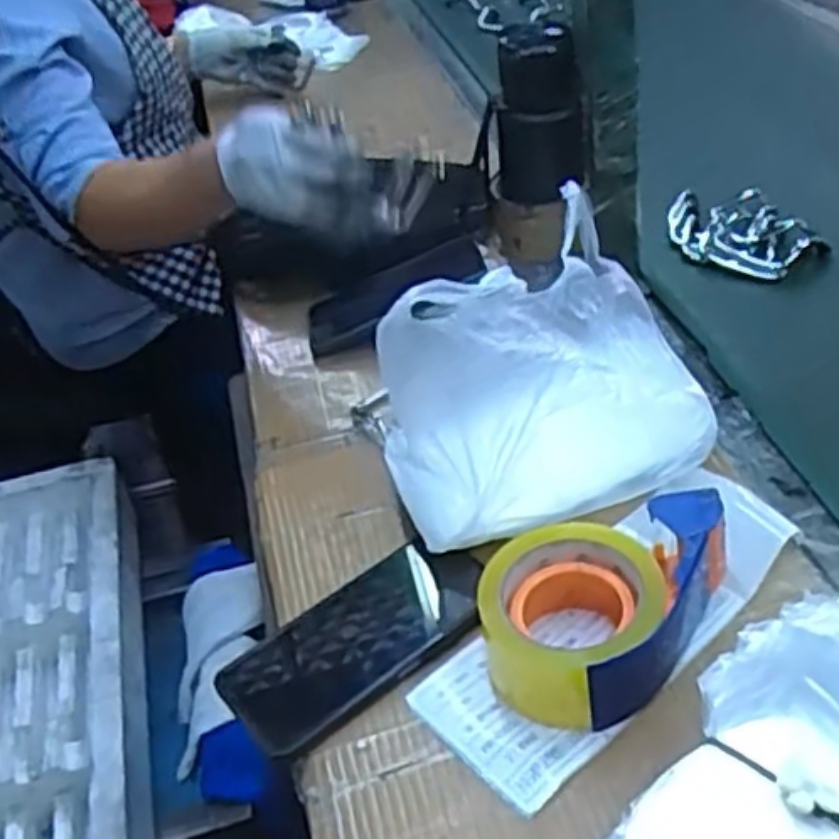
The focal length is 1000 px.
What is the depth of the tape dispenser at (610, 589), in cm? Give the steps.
Edge pixels: (478, 579), (723, 578)
Real size: about 14.3 cm
Size in pixels = sqrt((723 - 478)^2 + (579 - 578)^2) = 245 px
Distance from the camera = focal length * real size / size in pixels = 1000 * 14.3 / 245 = 58.4 cm
